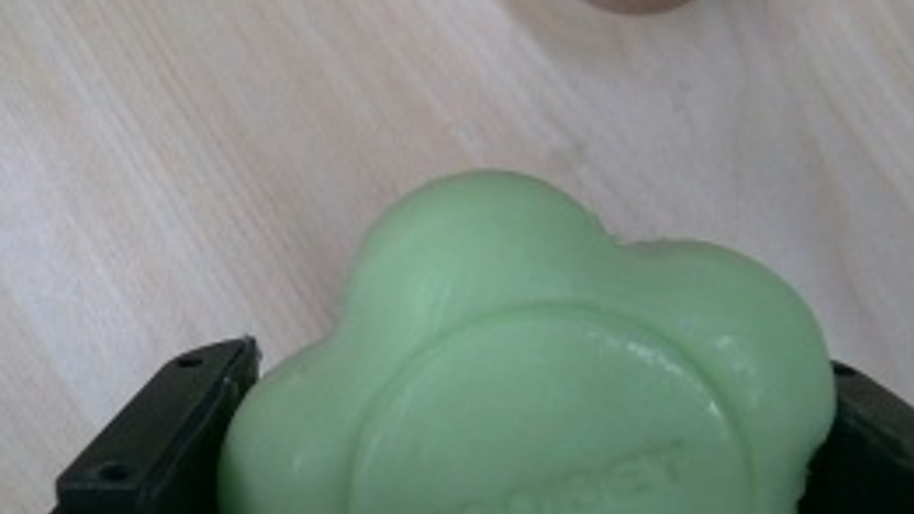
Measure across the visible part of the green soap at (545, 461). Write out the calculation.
Physical span ≈ 5.7 cm
Edges: (225, 461), (807, 461)
Apparent span = 807 - 225 = 582 px
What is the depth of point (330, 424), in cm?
7.0
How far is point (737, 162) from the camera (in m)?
0.152
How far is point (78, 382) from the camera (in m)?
0.152
